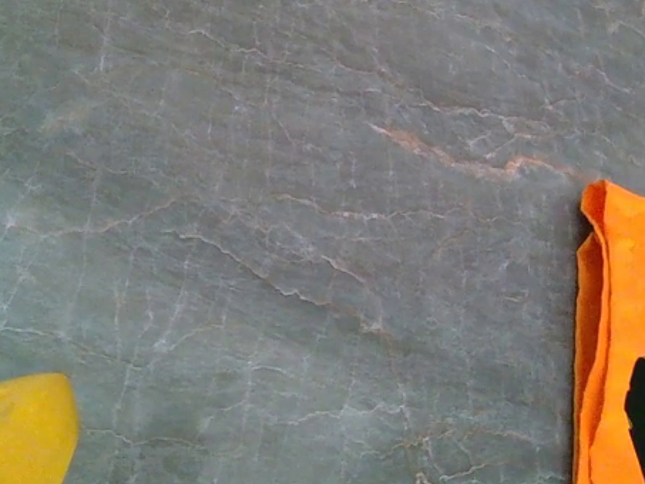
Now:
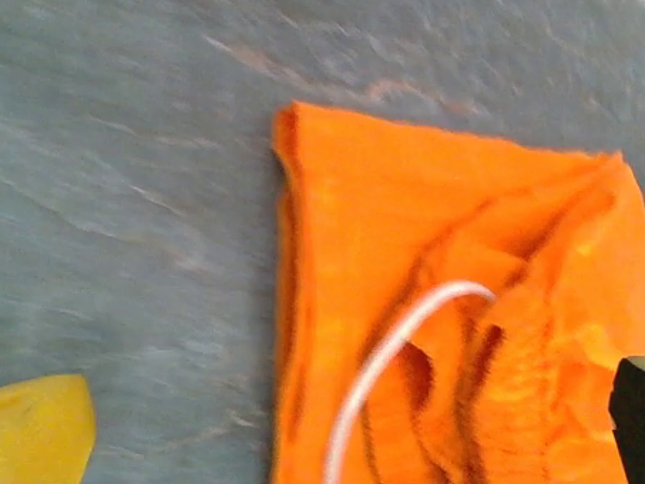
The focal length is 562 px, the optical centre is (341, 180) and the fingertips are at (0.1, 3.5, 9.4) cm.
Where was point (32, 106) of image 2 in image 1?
[241, 186]
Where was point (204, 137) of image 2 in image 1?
[375, 211]
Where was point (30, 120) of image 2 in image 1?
[240, 198]
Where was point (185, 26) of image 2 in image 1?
[353, 115]
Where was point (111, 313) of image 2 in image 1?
[313, 372]
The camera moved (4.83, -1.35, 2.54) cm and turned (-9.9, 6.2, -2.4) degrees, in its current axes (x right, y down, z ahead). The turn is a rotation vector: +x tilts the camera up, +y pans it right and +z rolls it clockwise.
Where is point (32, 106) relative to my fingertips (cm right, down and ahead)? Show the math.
Same point in image 1: (241, 186)
Lens distortion: small
With the camera's turn undone = (241, 186) rotated by (9.9, -6.2, 2.4) degrees = (177, 81)
Shift in x = 177 - 32 = 145 px
Pixels from centre = 177 - 341 = -164 px
Depth = (focal length × move right - pixels from centre × move ahead) / shift = (562 × 4.83 - (-164) × 2.54) / 145 = (2714.46 - (-416.56)) / 145 = 3131.02 / 145 = 21.6 cm
Right of the camera = (x - centre x) × depth / focal length = (32 - 341) × 21.6 / 562 = -11.9 cm
Down from the camera = (y - centre y) × depth / focal length = (106 - 180) × 21.6 / 562 = -2.8 cm
Offset = (right, down, depth) - fingertips = (-11.9, -2.8, 21.6) - (0.1, 3.5, 9.4) = (-12.0, -6.3, 12.2) cm
Would the fingertips close on that exact spot? no
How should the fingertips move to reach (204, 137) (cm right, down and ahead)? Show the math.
Same point in image 1: (375, 211)
Lens distortion: small
With the camera's turn undone = (375, 211) rotated by (9.9, -6.2, 2.4) degrees = (315, 114)
Shift in x = 315 - 204 = 111 px
Pixels from centre = 315 - 341 = -26 px
Depth = (focal length × move right - pixels from centre × move ahead) / shift = (562 × 4.83 - (-26) × 2.54) / 111 = (2714.46 - (-66.04)) / 111 = 2780.5 / 111 = 25.0 cm
Right of the camera = (x - centre x) × depth / focal length = (204 - 341) × 25.0 / 562 = -6.1 cm
Down from the camera = (y - centre y) × depth / focal length = (137 - 180) × 25.0 / 562 = -1.9 cm
Offset = (right, down, depth) - fingertips = (-6.1, -1.9, 25.0) - (0.1, 3.5, 9.4) = (-6.2, -5.4, 15.6) cm
Would the fingertips close on that exact spot? no
